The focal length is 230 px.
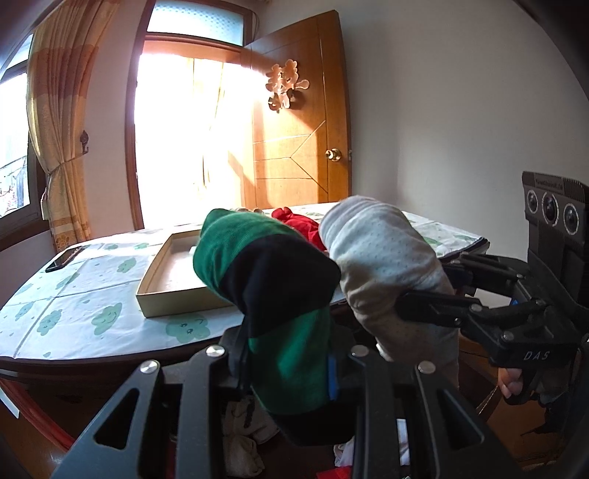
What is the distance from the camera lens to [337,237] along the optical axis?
0.474 ft

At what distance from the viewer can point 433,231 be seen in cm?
48.6

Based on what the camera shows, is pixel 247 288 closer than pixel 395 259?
Yes

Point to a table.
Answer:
(92, 294)

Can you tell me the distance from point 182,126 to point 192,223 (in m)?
2.60

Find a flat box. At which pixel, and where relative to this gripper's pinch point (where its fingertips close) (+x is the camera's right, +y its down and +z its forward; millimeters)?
[161,279], offset (-188, 7, 165)

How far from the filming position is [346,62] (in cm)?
85.4

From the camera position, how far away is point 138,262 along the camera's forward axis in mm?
359

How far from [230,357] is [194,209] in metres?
3.10

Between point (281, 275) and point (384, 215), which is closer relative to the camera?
point (281, 275)

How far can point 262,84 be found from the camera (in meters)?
1.12

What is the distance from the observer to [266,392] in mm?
80

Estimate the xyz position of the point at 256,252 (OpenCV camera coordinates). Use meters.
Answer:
(-0.013, 0.000, 0.091)

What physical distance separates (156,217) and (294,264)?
2917 millimetres

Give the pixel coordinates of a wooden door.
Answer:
(298, 122)

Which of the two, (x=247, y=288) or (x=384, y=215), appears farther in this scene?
(x=384, y=215)

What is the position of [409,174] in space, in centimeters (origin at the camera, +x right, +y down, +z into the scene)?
(58.3, -37.2, 92.3)

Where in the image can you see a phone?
(62, 258)

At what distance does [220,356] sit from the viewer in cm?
7.5

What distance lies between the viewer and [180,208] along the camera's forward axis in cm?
269.2

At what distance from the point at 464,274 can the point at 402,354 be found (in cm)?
7.6
